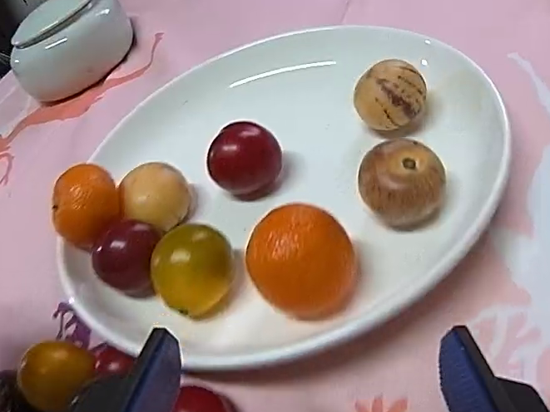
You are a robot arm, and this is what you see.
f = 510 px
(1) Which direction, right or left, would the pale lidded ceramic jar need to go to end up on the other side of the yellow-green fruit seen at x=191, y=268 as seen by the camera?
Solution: Right
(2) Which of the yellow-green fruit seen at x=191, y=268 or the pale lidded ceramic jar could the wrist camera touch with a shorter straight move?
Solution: The yellow-green fruit
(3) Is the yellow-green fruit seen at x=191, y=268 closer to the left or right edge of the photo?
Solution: Left
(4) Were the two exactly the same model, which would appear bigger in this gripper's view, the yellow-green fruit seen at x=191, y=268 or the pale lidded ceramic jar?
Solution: The yellow-green fruit
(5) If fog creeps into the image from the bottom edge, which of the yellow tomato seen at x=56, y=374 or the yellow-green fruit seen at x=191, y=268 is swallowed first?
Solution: The yellow tomato
